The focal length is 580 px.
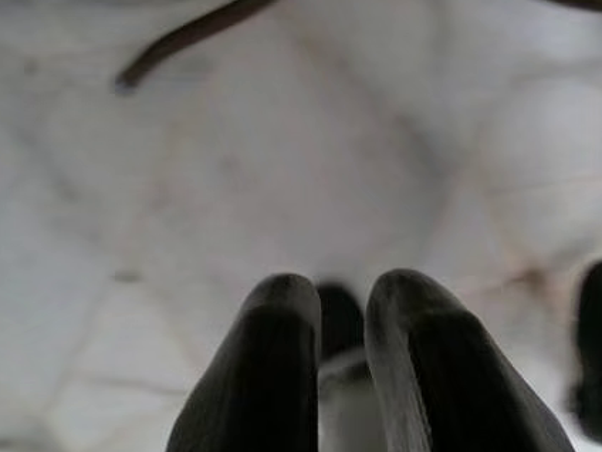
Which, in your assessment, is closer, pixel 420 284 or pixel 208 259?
pixel 420 284

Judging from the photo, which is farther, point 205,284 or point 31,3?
point 31,3

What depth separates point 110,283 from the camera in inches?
26.80

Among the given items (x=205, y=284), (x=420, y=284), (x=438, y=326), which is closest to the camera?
(x=438, y=326)

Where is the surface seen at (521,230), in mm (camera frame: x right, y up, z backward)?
(242, -6, -631)

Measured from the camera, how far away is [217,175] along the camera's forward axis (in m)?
0.671

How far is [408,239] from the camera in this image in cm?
64.3

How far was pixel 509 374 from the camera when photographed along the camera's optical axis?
2.83 inches

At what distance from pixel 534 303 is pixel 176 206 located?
0.418 meters

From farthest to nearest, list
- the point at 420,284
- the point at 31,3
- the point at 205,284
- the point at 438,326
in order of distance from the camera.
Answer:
the point at 31,3 → the point at 205,284 → the point at 420,284 → the point at 438,326

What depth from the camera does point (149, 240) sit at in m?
0.676

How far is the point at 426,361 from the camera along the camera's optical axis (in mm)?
64

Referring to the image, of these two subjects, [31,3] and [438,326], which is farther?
[31,3]

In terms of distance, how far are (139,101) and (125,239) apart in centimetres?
18.0

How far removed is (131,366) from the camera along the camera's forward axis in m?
0.667

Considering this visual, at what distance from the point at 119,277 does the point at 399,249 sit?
328 mm

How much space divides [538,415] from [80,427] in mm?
708

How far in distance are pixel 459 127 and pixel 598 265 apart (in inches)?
8.37

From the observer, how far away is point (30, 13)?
833 millimetres

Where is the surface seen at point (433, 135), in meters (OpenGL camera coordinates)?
(0.148, 0.100, -0.648)

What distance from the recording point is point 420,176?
2.119ft

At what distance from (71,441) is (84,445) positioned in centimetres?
1.7

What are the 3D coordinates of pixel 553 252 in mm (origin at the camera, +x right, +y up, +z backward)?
(276, -29, -627)
